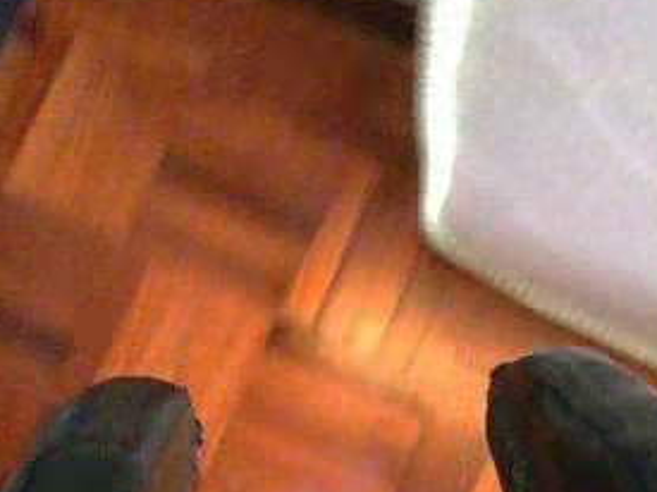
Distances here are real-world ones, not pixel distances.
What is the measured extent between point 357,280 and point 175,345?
0.459 ft

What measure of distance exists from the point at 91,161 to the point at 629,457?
0.68m

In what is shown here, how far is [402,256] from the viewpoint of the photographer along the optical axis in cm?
69.3

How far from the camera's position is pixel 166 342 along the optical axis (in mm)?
702

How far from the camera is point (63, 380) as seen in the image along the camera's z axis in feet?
2.31

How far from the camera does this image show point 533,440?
9.0 cm

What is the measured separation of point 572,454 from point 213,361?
0.63 meters

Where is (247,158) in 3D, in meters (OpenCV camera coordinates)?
(-0.058, -0.062, 0.709)

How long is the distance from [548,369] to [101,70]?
0.68 meters

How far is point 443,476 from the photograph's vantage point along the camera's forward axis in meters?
0.67

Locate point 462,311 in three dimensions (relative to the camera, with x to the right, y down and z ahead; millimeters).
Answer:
(95, 47, 684)

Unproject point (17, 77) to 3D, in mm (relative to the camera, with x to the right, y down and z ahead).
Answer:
(-230, -123, 735)

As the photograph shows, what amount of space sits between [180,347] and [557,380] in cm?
62.9

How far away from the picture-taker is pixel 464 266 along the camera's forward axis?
2.252 ft

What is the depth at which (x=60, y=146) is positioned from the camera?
72.4 cm

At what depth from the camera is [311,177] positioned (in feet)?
2.31

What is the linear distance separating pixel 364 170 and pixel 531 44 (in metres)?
0.33

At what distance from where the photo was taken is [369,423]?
0.68m
